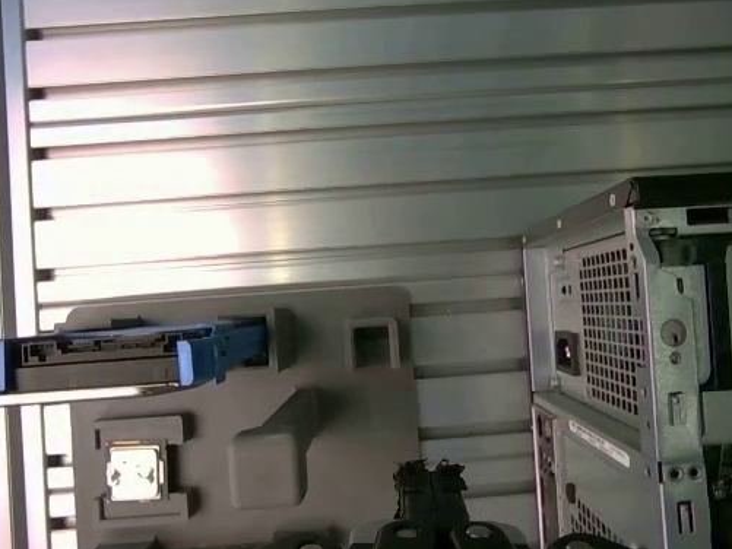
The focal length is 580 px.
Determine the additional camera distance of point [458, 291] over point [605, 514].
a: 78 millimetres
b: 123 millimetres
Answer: b
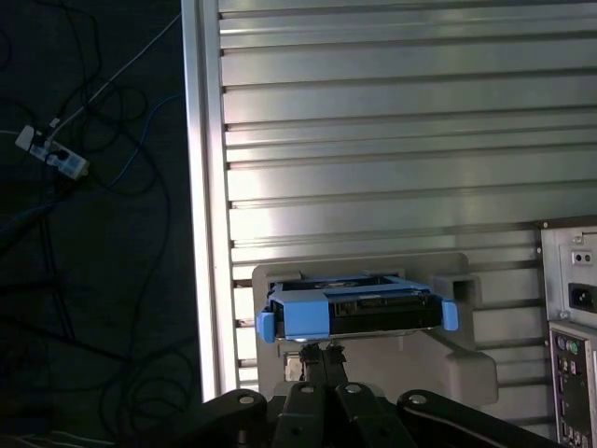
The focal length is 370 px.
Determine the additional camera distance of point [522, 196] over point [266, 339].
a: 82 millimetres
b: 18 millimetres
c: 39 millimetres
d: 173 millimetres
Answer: d
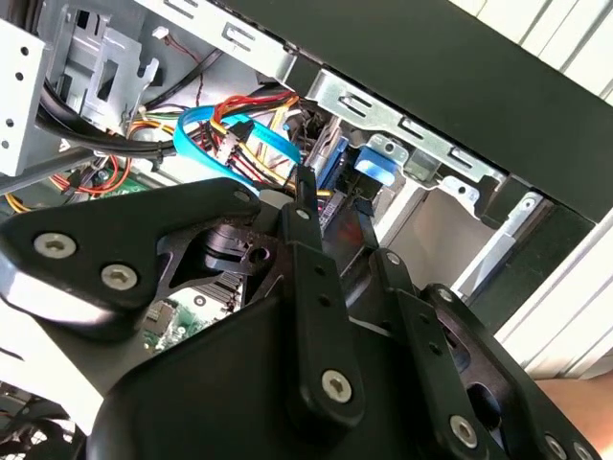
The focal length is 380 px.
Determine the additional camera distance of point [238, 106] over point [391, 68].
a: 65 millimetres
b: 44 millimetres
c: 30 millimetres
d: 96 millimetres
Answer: b
